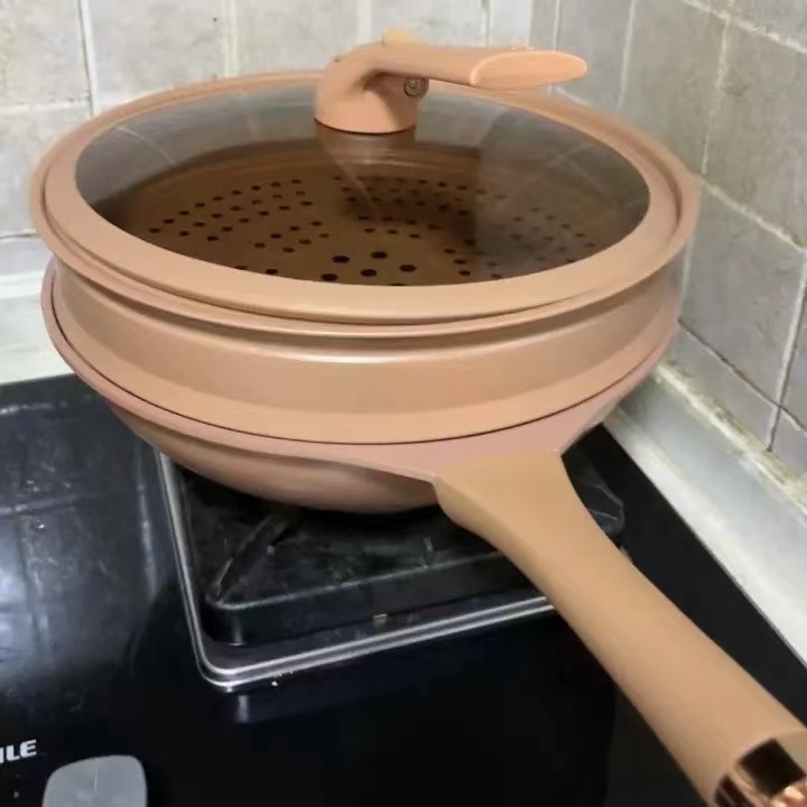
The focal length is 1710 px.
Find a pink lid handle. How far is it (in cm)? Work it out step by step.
Pixel: (408, 73)
Opposite edges: (318, 95), (578, 57)
Apparent span = √((578 - 318)² + (95 - 57)²) = 263 px
Real span ≈ 13.7 cm
Depth = focal length · real span / apparent span = 1710 · 13.7 / 263 = 89.1 cm
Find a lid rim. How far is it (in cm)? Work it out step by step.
Pixel: (377, 302)
Opposite edges: (40, 230), (690, 230)
Apparent span = 690 - 40 = 650 px
Real span ≈ 29.3 cm
Depth = focal length · real span / apparent span = 1710 · 29.3 / 650 = 77.1 cm
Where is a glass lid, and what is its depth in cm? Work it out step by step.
Pixel: (363, 188)
Opposite edges: (76, 175), (646, 202)
Apparent span = √((646 - 76)² + (202 - 175)²) = 571 px
Real span ≈ 29.2 cm
Depth = focal length · real span / apparent span = 1710 · 29.2 / 571 = 87.4 cm
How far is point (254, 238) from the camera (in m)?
0.822
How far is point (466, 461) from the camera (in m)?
0.752
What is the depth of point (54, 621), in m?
0.927
